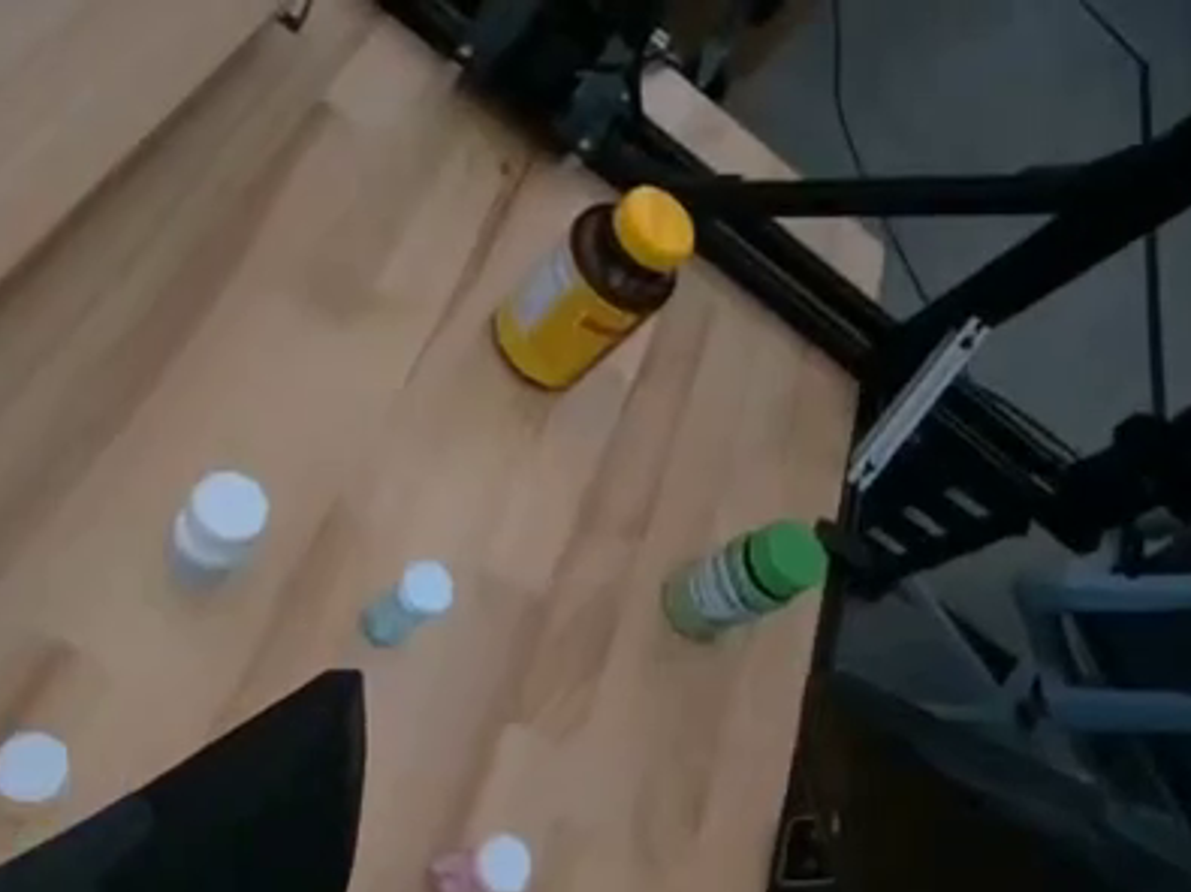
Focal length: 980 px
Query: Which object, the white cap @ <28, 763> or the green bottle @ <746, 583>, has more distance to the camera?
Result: The green bottle
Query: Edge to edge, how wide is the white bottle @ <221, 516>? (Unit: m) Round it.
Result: 0.03 m
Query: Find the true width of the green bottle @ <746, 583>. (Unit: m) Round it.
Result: 0.05 m
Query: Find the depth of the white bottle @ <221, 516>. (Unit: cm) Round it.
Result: 42 cm
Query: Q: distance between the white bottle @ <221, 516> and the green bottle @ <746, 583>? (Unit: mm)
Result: 301 mm
